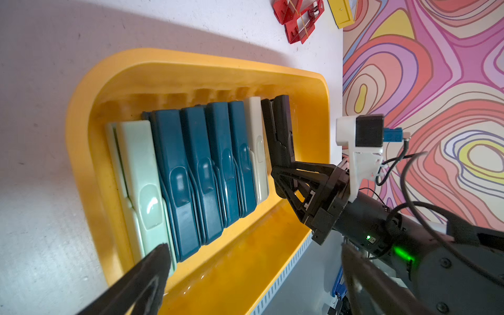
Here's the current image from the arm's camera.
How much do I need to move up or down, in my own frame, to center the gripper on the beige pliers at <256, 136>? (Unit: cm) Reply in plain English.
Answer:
About 0.4 centimeters up.
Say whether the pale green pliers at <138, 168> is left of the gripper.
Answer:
Yep.
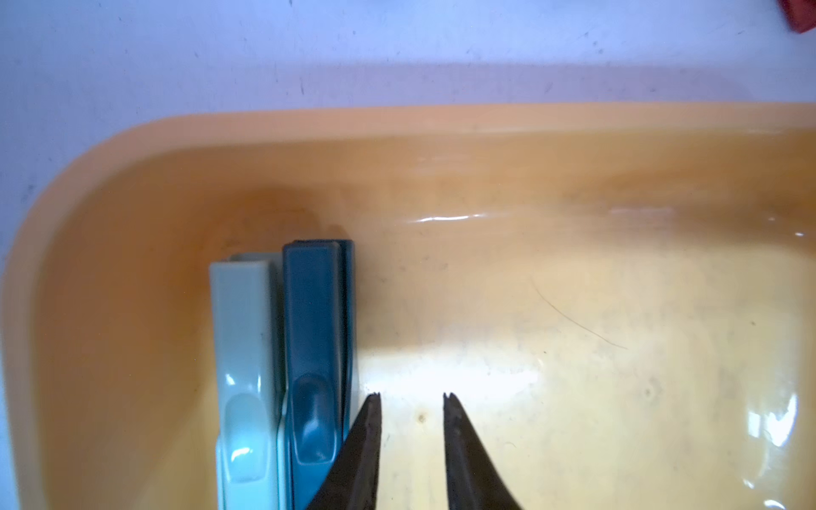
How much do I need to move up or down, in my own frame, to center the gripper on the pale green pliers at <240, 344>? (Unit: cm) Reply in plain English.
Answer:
About 1.3 centimeters up.
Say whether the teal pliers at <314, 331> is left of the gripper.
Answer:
Yep.
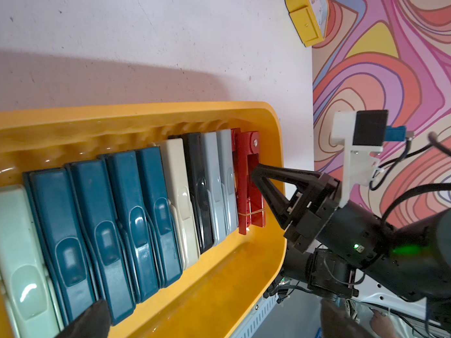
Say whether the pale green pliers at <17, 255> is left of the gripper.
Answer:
Yep.
